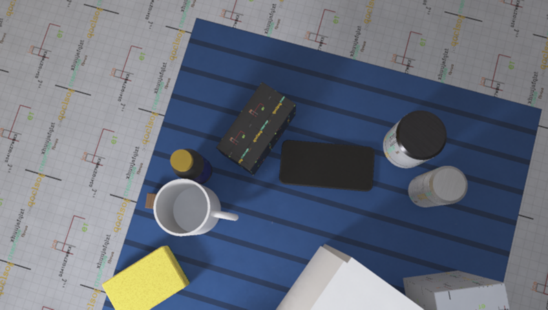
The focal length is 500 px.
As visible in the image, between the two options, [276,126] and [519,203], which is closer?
[276,126]

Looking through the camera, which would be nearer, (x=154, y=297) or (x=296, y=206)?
(x=154, y=297)

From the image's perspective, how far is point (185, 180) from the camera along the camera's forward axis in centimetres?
72.9

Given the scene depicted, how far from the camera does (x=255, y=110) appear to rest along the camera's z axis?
2.548 feet

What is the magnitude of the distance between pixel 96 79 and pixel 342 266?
1.261 metres

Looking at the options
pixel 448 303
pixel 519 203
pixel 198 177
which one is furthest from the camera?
pixel 519 203

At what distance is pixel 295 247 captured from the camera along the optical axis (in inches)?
32.41

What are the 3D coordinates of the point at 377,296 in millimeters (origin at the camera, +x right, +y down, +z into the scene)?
(94, 128, 458)

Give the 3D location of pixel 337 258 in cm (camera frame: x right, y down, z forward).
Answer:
(6.5, 10.7, 51.8)

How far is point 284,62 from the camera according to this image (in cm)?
86.7

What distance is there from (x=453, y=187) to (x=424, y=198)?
61 mm

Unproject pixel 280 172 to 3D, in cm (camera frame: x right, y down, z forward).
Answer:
(1.1, 2.9, 83.3)

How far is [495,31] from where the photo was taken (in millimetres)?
1504

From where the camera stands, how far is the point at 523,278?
4.599ft

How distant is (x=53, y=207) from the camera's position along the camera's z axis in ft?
4.827

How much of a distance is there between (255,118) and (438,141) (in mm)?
273

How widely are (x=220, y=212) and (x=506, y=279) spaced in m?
1.019

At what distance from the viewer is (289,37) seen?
1.521m

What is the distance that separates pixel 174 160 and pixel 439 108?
449 millimetres

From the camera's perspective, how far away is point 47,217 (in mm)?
1468

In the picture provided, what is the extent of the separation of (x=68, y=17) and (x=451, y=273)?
133.8 cm

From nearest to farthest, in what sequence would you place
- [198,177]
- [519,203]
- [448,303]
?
[448,303] < [198,177] < [519,203]

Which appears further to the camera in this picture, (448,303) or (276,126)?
(276,126)
